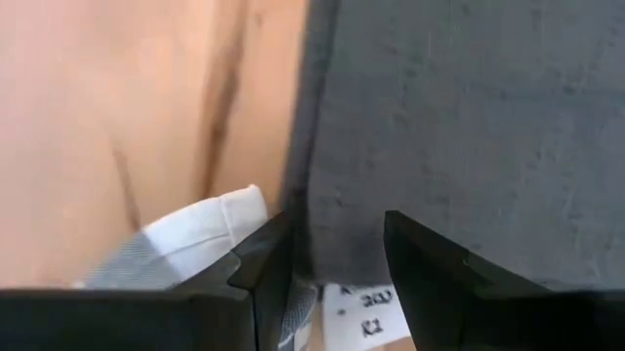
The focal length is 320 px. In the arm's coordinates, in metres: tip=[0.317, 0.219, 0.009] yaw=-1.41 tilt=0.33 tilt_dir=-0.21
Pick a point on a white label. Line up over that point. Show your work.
White label: pixel (361, 296)
Spot straight below the gripper: (335, 222)
Offset right in the image ≈ 0.010 m
Offset up in the image ≈ -0.029 m
Image right, in the arm's axes = (cos(yaw), sin(yaw)) = (cos(-1.41), sin(-1.41)) = (0.160, -0.987)
Image up, in the arm's axes = (-sin(yaw), cos(yaw)) = (0.987, 0.160)
Move = offset right · image right + offset up · image up = 0.010 · (0.160, -0.987) + (-0.029) · (0.987, 0.160) = (-0.027, -0.015) m
Target = tip + move = (0.317, 0.219) + (-0.027, -0.015) = (0.290, 0.204) m
Length of the move = √((-0.027)² + (-0.015)²) = 0.031 m
Lined up before moving (within 0.02 m)? 0.031 ≥ 0.02, so no
